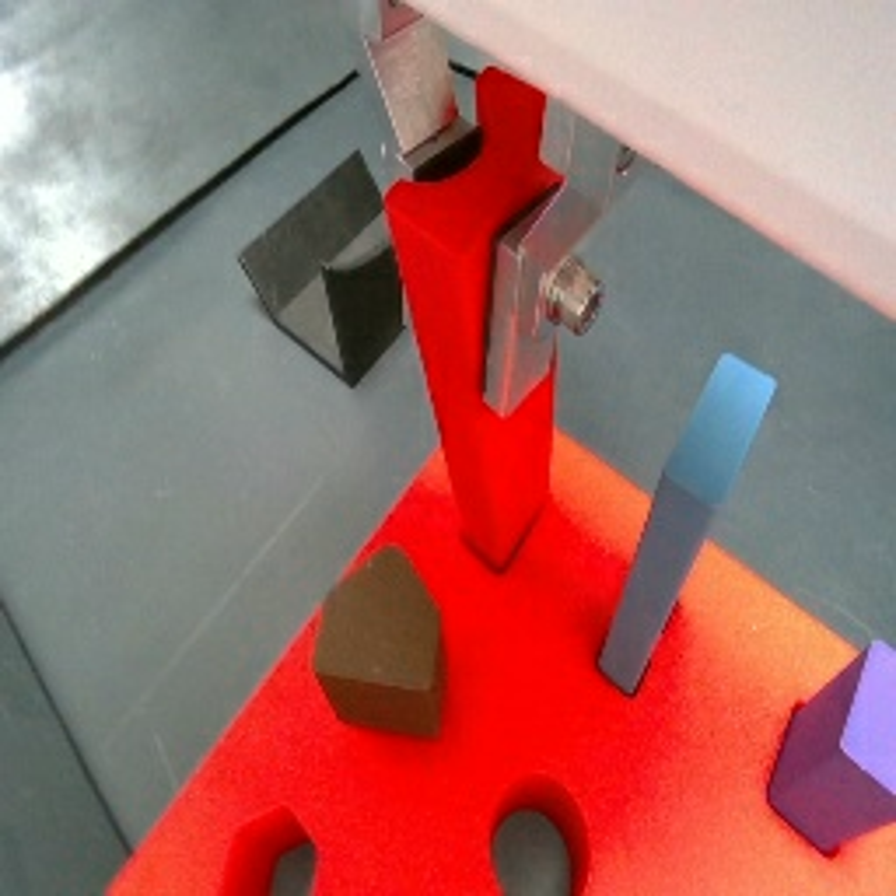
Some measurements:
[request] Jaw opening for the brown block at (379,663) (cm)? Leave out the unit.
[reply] 3.9
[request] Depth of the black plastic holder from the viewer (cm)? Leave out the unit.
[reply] 30.9
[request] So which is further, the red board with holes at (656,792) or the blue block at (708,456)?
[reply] red board with holes
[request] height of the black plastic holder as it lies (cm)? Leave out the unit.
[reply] 7.0
